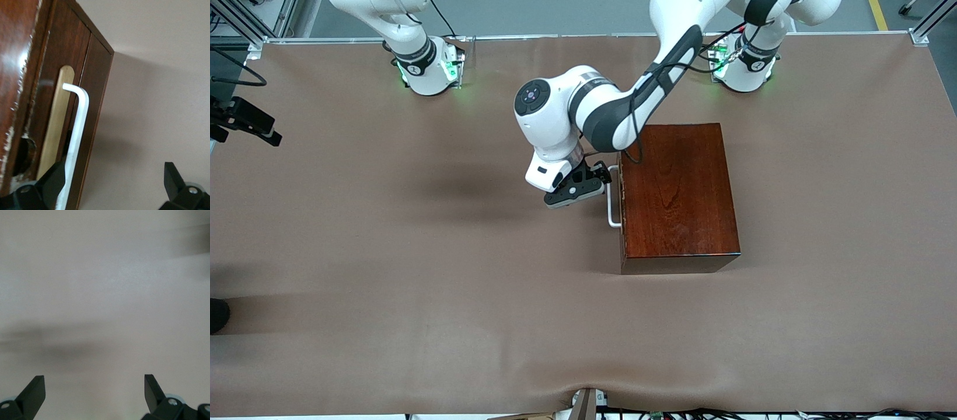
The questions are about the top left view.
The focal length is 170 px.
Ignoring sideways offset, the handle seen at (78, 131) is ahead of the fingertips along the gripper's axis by 0.026 metres.
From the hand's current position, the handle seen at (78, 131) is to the left.
